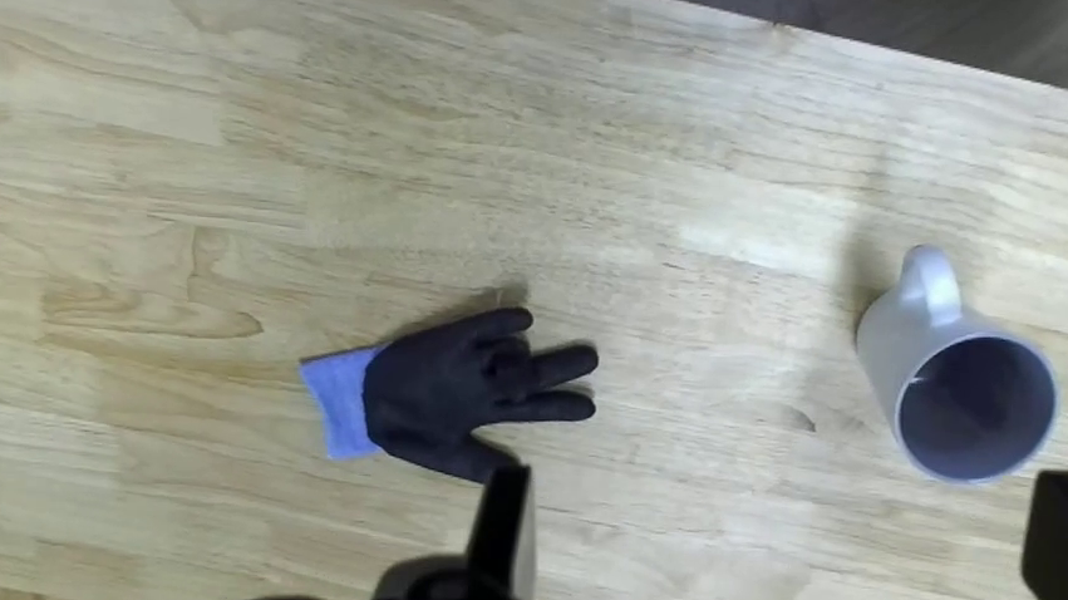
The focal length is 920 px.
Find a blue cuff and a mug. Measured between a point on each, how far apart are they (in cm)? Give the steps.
Blue cuff: pixel (333, 373), depth ≈ 60.6 cm
Mug: pixel (963, 379), depth ≈ 57.0 cm
Offset across the image ≈ 40.1 cm
Depth offset = 60.6 - 57.0 = 3.6 cm
Distance = √(offset across the image² + depth offset²) = √(40.1² + 3.6²) = 40.3 cm
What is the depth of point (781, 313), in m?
0.589
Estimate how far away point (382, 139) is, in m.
0.557
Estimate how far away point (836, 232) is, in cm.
56.9
